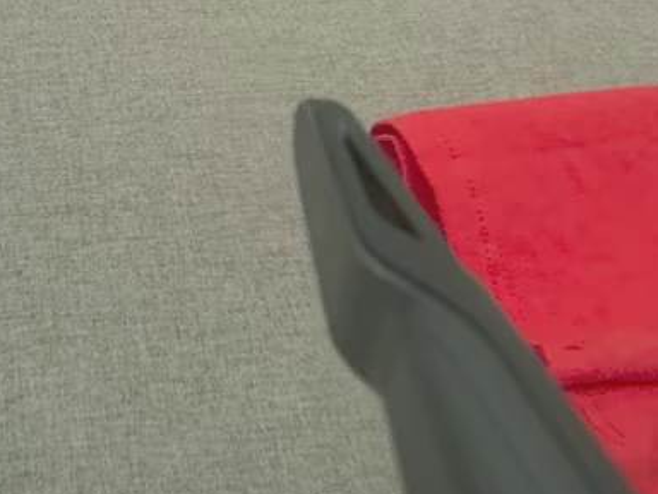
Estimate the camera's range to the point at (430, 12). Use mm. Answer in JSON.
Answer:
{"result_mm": 319}
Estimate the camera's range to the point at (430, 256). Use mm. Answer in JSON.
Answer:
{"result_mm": 84}
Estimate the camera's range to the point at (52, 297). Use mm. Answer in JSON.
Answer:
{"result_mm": 225}
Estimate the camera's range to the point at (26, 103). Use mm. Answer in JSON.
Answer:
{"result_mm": 255}
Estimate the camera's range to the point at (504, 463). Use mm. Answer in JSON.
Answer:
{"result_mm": 71}
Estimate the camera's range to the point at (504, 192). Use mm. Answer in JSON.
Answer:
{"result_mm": 260}
